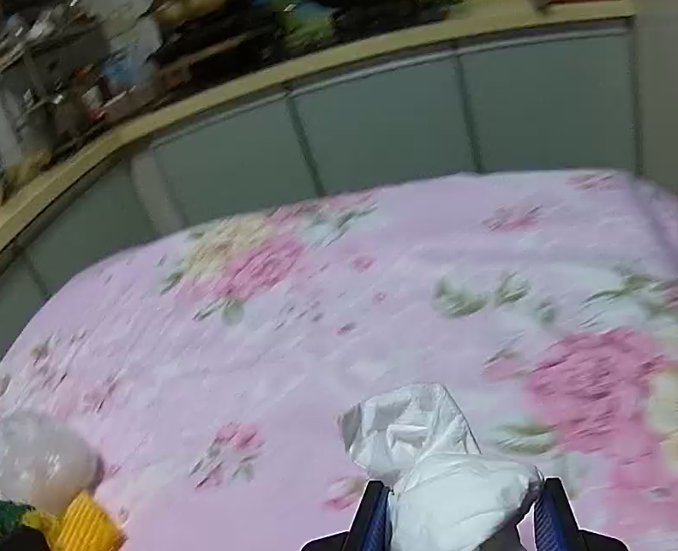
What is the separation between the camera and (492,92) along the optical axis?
1.053 metres

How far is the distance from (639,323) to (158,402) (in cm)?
31.1

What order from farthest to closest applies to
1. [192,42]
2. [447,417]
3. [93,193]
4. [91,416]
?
1. [192,42]
2. [93,193]
3. [91,416]
4. [447,417]

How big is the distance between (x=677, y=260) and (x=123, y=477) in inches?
15.39

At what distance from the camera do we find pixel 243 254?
474 mm

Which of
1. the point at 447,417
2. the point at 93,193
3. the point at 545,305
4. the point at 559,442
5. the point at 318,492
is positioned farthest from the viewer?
the point at 93,193

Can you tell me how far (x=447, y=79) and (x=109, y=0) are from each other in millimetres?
1221

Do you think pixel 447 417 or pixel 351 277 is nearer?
pixel 447 417

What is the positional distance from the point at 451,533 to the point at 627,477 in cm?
13.7

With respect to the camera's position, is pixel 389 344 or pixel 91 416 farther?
pixel 91 416

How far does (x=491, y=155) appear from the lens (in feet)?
3.709

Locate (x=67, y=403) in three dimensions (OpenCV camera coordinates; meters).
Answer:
(-0.232, 0.092, 0.391)

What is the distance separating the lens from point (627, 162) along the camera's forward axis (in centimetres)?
108.5

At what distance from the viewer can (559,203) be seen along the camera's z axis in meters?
0.393

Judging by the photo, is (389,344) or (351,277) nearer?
(389,344)

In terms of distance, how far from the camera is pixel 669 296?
0.262 meters

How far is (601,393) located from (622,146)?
1.053m

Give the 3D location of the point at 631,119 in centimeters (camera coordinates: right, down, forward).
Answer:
(62.9, -38.1, 102.7)

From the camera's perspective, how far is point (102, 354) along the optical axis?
43.2cm

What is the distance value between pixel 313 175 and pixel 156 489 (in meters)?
0.995

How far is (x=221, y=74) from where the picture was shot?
1279mm

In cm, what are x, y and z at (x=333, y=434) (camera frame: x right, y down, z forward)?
(-0.4, 8.1, 26.6)

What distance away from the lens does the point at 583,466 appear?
19.3 cm
